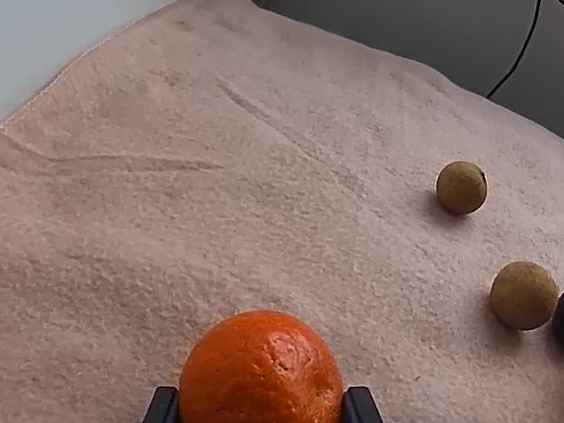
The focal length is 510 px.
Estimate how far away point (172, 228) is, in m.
0.17
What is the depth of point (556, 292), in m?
0.17
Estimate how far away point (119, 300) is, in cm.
14.3
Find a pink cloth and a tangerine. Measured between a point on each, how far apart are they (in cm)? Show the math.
Pink cloth: at (224, 159), depth: about 20.3 cm
Tangerine: at (261, 378), depth: about 9.9 cm
Difference across the image: about 6.8 cm
Depth difference = 20.3 - 9.9 = 10.4 cm
Straight-line distance = sqrt(difference across the image^2 + depth difference^2) = sqrt(6.8^2 + 10.4^2) = 12.4 cm
